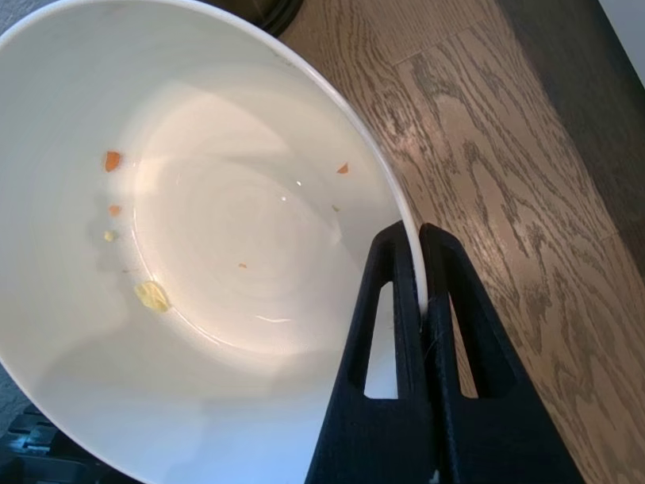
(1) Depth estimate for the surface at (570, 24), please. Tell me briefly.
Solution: It's about 608 millimeters away.
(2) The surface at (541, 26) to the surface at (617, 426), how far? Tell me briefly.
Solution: ~506 millimeters
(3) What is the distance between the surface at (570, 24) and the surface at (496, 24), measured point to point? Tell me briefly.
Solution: Roughly 92 millimeters.
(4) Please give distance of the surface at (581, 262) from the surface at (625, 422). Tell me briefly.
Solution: roughly 210 millimeters
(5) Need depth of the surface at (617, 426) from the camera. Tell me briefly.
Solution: Close to 596 millimeters.
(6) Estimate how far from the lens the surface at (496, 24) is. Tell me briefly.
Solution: Estimated at 617 millimeters.
